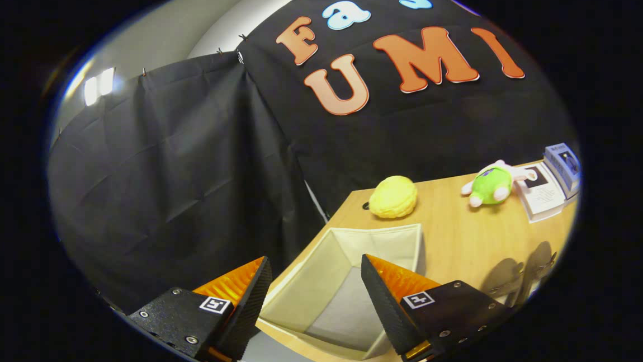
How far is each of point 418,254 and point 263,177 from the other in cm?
85.4

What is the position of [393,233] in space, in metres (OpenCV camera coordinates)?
(0.117, 0.095, 0.269)

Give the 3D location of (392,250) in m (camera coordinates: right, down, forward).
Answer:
(0.127, 0.142, 0.288)

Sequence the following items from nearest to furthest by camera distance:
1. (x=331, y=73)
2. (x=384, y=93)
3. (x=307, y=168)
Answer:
(x=384, y=93) < (x=331, y=73) < (x=307, y=168)

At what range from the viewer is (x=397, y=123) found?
68.8 centimetres

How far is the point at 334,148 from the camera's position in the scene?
94.7 cm

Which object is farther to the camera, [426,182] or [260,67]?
[260,67]

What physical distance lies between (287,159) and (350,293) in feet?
2.761

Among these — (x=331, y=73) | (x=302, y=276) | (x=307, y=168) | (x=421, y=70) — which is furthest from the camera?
(x=307, y=168)

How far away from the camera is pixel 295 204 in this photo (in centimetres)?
99.0

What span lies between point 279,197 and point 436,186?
29.72 inches

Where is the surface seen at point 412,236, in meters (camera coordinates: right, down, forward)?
(0.146, 0.101, 0.254)

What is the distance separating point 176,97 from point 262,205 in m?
0.839

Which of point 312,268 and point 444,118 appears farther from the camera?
point 444,118

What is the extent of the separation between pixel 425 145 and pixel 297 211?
0.747 meters

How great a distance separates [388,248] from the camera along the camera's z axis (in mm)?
288

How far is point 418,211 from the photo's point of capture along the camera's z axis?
0.516m

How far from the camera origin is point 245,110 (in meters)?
0.896

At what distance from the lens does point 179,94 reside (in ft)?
2.142

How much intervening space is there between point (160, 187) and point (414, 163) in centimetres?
113.4

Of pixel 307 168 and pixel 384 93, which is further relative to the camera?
pixel 307 168

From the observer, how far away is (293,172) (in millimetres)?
1020

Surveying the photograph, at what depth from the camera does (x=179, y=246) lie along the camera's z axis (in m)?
0.577
